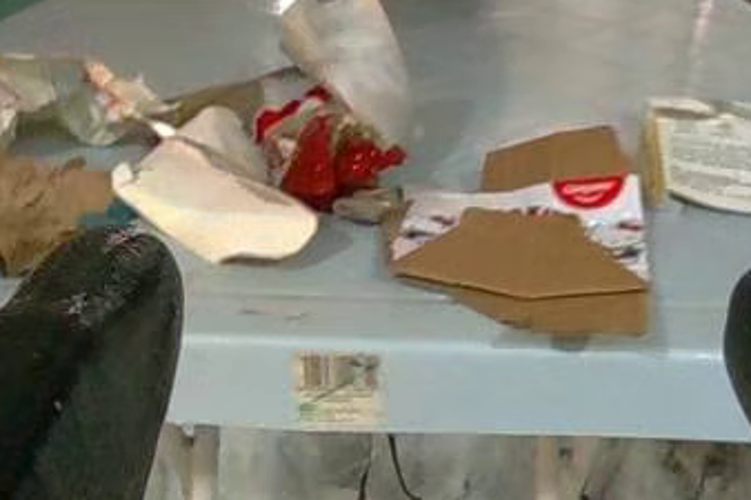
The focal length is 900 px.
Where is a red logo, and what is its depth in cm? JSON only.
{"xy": [589, 194], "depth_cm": 42.7}
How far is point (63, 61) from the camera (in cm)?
49.8
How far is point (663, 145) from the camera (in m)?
0.49
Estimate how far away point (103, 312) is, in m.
0.08
